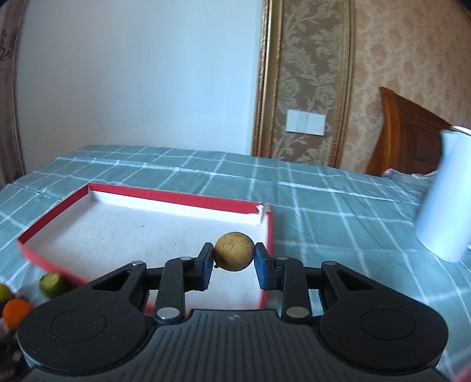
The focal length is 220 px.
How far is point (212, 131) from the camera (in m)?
0.886
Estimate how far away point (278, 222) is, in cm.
34.2
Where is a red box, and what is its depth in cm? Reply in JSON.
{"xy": [53, 223], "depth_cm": 25.3}
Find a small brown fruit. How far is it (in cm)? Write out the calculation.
Position in the image: (233, 251)
Edges: (232, 271), (235, 231)
Size in pixels = √((235 - 232)² + (271 - 231)²) = 40 px
Actual size ≈ 2.6 cm
Distance from the camera = focal length · actual size / size in pixels = 220 · 2.6 / 40 = 14.3 cm
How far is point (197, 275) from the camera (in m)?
0.091
